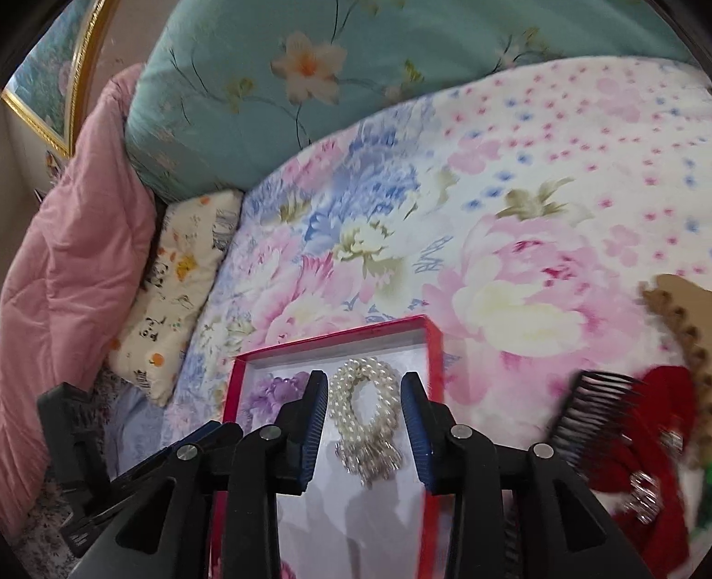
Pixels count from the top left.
Operator: The box seen at (336, 342) vs the spot at (294, 129), which is nearer the lens?
Robot: the box seen at (336, 342)
Operator: Of the spot at (390, 355) and the spot at (578, 422), which lies nearer to the camera?
Robot: the spot at (578, 422)
Operator: What's the camera depth reading for the spot at (351, 512)? Give it in centimetres. No need to be exact.
Robot: approximately 15 centimetres
Operator: Does the spot at (468, 263) sit beyond the 30 centimetres mark from the camera? Return a boolean.
Robot: false
Operator: Which one is farther, camera-wise: the spot at (396, 350) or the spot at (167, 259)?
Robot: the spot at (167, 259)
